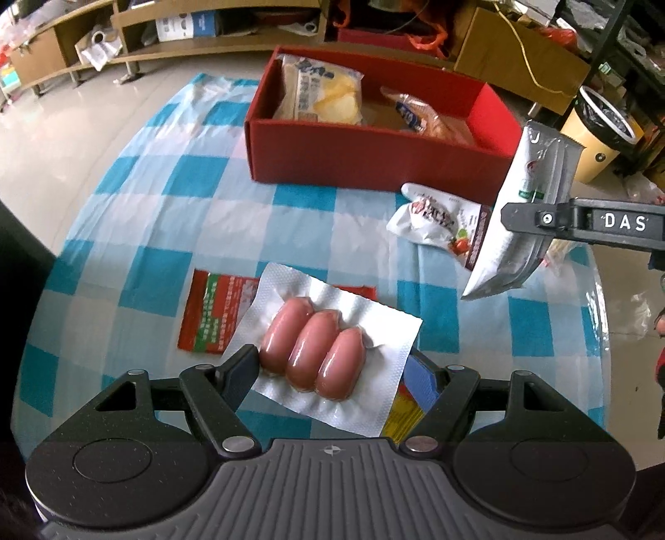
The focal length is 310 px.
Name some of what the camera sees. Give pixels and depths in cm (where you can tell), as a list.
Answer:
- white snack pouch (441,220): 25.8 cm
- blue-and-white checked cloth (137,233): 23.6 cm
- red box (366,154): 24.2 cm
- red flat packet (212,308): 20.9 cm
- bin (603,137)
- yellow-and-red packet (405,416): 18.9 cm

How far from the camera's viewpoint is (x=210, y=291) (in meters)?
0.214

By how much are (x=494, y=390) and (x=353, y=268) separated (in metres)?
0.169

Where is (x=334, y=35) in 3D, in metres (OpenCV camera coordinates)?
(0.008, -0.729, 0.714)

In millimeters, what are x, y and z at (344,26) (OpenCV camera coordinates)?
(36, -723, 665)

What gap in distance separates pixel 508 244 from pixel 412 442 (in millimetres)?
169

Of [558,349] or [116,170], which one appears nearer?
[558,349]

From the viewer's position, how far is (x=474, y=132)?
1.185 ft

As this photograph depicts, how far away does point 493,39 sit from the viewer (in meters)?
0.586

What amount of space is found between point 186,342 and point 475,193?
0.288 meters

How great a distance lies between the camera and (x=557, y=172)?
15.6 cm

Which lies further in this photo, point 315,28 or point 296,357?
point 315,28

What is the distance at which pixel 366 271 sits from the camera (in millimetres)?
245

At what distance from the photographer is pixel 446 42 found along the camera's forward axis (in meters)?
0.733

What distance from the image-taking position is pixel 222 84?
0.361 m

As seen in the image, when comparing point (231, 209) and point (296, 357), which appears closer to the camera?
point (296, 357)

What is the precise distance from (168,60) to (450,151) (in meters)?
1.225

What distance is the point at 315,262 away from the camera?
24.3 centimetres
